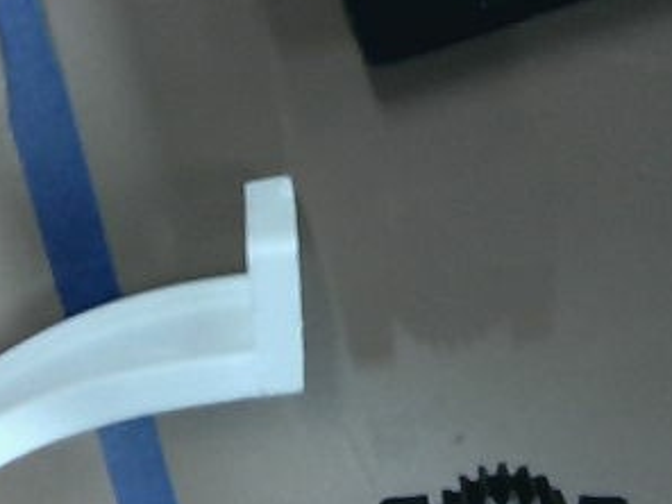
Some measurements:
**Question:** Tell me the distance between the camera and the spot at pixel (x=91, y=146).
**Answer:** 16.9cm

**Question:** Is the spot at pixel (x=223, y=48) more than 8.3cm from where the picture was taken?
**Answer:** yes

**Question:** How far is the spot at pixel (x=364, y=214) from me, looking through this camera?
**Answer:** 17.5cm

**Question:** How far does the spot at pixel (x=409, y=32) lie from the point of view of this shot?
**Answer:** 15.5cm

**Question:** Can you tell how far the spot at pixel (x=14, y=196) is from the camera?
**Answer:** 17.2cm

**Question:** i need the depth for the spot at pixel (x=455, y=203)
**Answer:** 17.5cm

